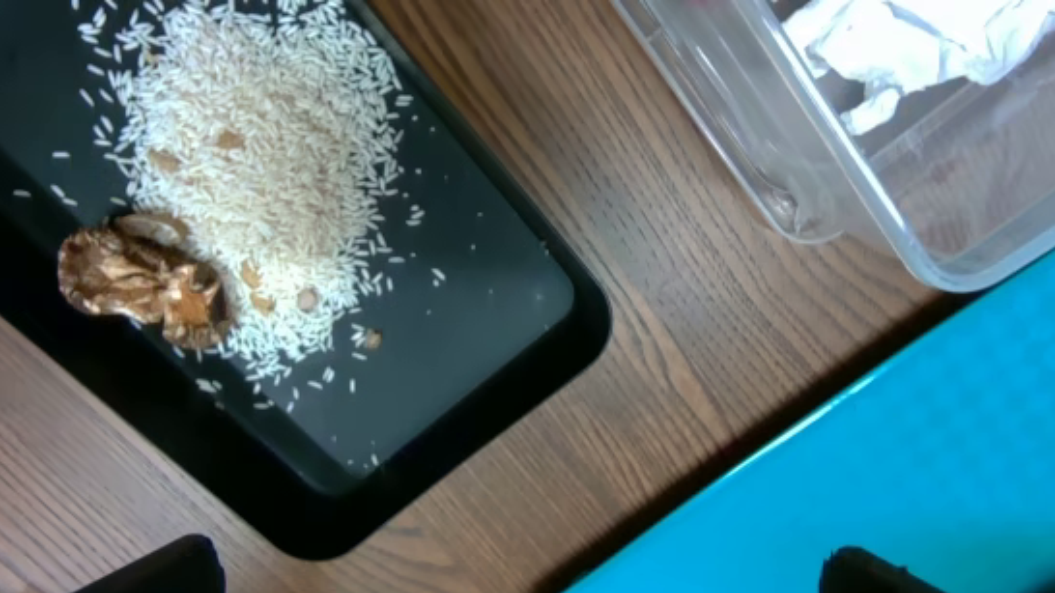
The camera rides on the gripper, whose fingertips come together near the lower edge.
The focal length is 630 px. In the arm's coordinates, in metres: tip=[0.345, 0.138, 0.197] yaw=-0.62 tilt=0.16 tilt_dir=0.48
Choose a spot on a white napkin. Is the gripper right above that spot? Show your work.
White napkin: at (901, 45)
Where the gripper would land: (492, 287)
Offset right in the picture ≈ 0.150 m
Offset up in the picture ≈ 0.098 m
Picture right, in the arm's axes = (cos(yaw), sin(yaw)) = (cos(-0.62), sin(-0.62)) = (0.814, -0.581)
Picture up, in the arm's axes = (-sin(yaw), cos(yaw)) = (0.581, 0.814)
Move = offset right · picture right + offset up · picture up = 0.150 · (0.814, -0.581) + 0.098 · (0.581, 0.814) = (0.179, -0.007) m
Goal = tip + move = (0.345, 0.138) + (0.179, -0.007) = (0.524, 0.131) m
Length of the move = √(0.179² + (-0.007)²) = 0.179 m
Lined up (within 0.02 m)? 0.179 ≥ 0.02, so no
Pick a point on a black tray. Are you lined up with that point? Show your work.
Black tray: at (493, 337)
Where the gripper would land: (492, 287)
Offset right in the picture ≈ 0.000 m
Offset up in the picture ≈ -0.024 m
Picture right, in the arm's axes = (cos(yaw), sin(yaw)) = (cos(-0.62), sin(-0.62)) = (0.814, -0.581)
Picture up, in the arm's axes = (-sin(yaw), cos(yaw)) = (0.581, 0.814)
Move = offset right · picture right + offset up · picture up = 0.000 · (0.814, -0.581) + (-0.024) · (0.581, 0.814) = (-0.014, -0.020) m
Goal = tip + move = (0.345, 0.138) + (-0.014, -0.020) = (0.331, 0.118) m
Length of the move = √((-0.014)² + (-0.020)²) = 0.024 m
Lined up (within 0.02 m)? 0.024 ≥ 0.02, so no
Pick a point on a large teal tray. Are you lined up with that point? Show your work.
Large teal tray: at (961, 470)
Where the gripper would land: (492, 287)
Offset right in the picture ≈ 0.250 m
Offset up in the picture ≈ -0.101 m
Picture right, in the arm's axes = (cos(yaw), sin(yaw)) = (cos(-0.62), sin(-0.62)) = (0.814, -0.581)
Picture up, in the arm's axes = (-sin(yaw), cos(yaw)) = (0.581, 0.814)
Move = offset right · picture right + offset up · picture up = 0.250 · (0.814, -0.581) + (-0.101) · (0.581, 0.814) = (0.145, -0.227) m
Goal = tip + move = (0.345, 0.138) + (0.145, -0.227) = (0.490, -0.089) m
Length of the move = √(0.145² + (-0.227)²) = 0.269 m
Lined up (within 0.02 m)? 0.269 ≥ 0.02, so no
